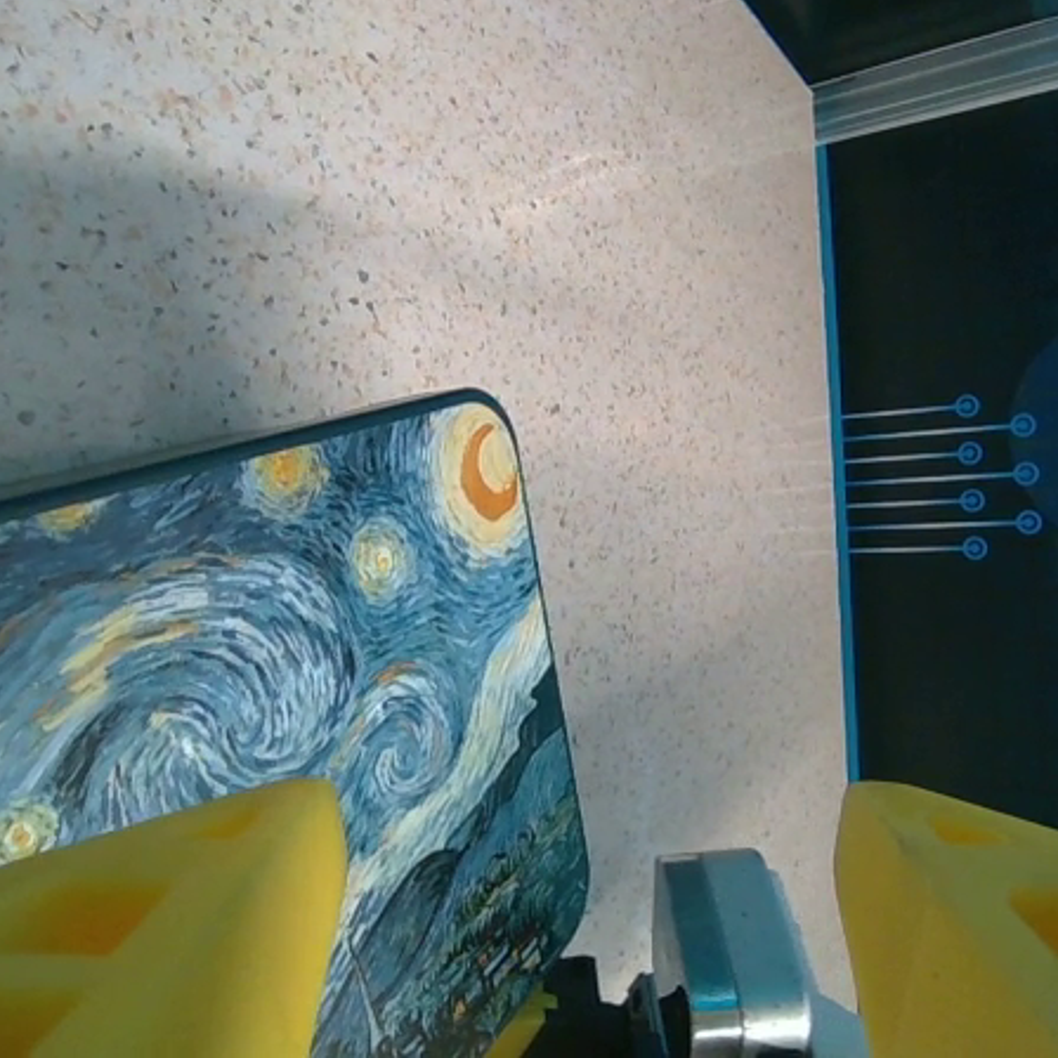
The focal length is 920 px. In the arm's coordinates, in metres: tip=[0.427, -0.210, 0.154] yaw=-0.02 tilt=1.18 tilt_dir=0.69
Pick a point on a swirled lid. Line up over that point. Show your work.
Swirled lid: at (175, 634)
Where the gripper would land: (172, 780)
Gap right in the picture ≈ -0.002 m
Gap up in the picture ≈ 0.020 m
Picture right, in the arm's axes = (cos(yaw), sin(yaw)) = (cos(-0.02), sin(-0.02)) = (1.000, -0.020)
Picture up, in the arm's axes = (-sin(yaw), cos(yaw)) = (0.020, 1.000)
Move = gap right × picture right + gap up × picture up = -0.002 × (1.000, -0.020) + 0.020 × (0.020, 1.000) = (-0.002, 0.020) m
New position = tip + move = (0.427, -0.210) + (-0.002, 0.020) = (0.425, -0.190) m
Length of the move = √((-0.002)² + 0.020²) = 0.02010 m
Lined up before moving (within 0.02 m)? 0.02010 ≥ 0.02, so no
